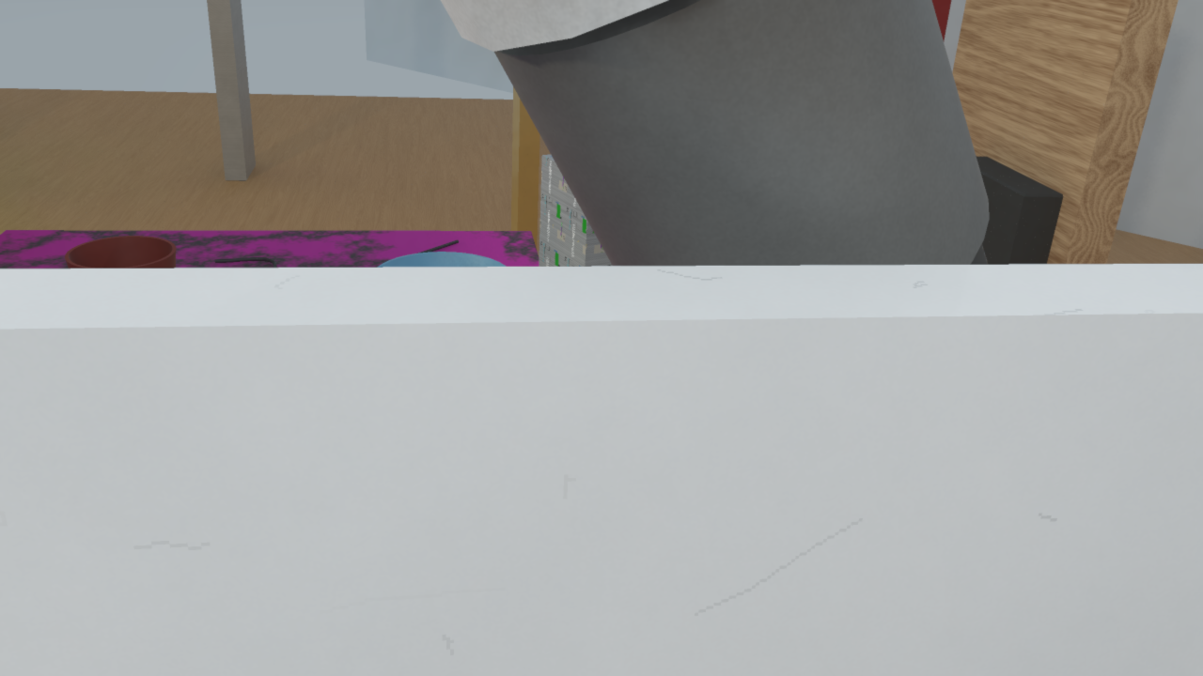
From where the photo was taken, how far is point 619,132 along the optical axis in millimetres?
161

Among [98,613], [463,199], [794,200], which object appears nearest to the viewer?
[98,613]

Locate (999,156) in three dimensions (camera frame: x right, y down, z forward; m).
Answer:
(0.814, -0.372, 2.060)

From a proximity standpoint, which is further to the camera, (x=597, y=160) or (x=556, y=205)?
(x=556, y=205)

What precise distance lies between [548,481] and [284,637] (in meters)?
0.04

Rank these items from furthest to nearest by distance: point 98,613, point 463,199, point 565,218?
point 463,199, point 565,218, point 98,613

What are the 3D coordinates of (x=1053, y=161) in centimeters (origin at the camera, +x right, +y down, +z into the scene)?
(84.4, -33.1, 188.2)

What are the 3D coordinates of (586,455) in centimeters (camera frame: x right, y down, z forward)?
(-0.2, 1.6, 13.6)

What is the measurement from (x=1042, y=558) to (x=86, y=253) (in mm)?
945

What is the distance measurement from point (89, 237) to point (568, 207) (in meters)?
0.66

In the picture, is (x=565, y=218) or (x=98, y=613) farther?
(x=565, y=218)

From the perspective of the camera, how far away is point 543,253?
1051 mm

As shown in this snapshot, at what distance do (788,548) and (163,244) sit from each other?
36.01 inches

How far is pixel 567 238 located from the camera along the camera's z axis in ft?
3.28

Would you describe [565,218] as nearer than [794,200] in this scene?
No

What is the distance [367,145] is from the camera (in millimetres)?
4308

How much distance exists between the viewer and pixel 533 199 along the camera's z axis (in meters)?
2.65

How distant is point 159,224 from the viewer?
321.8cm

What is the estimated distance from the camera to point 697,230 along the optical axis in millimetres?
168

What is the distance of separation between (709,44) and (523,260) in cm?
111.8

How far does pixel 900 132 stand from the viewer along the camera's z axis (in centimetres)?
16.4

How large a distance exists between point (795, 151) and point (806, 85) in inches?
0.41

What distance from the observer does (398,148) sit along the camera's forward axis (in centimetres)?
427.5
